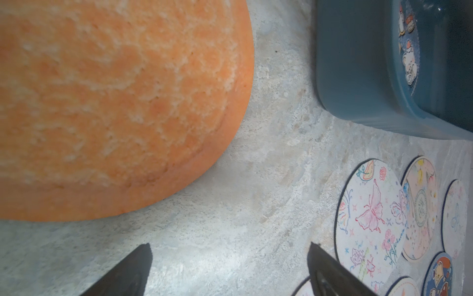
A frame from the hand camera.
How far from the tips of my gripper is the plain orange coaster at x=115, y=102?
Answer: It's 4.0 in.
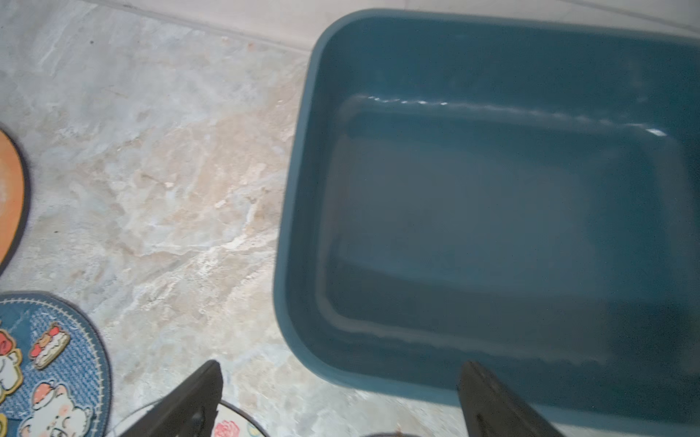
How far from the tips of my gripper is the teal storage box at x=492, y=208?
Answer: It's 7.9 in.
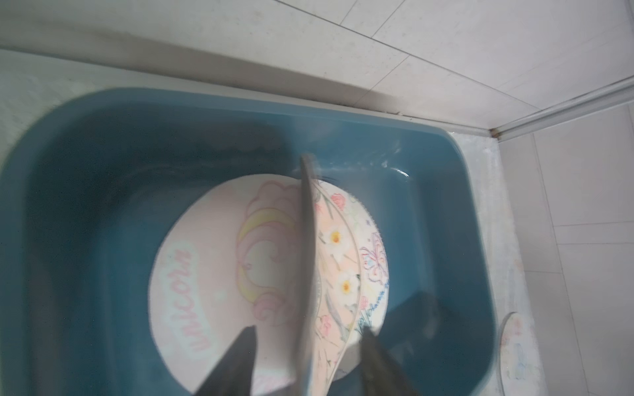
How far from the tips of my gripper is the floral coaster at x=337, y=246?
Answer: It's 4.7 in.
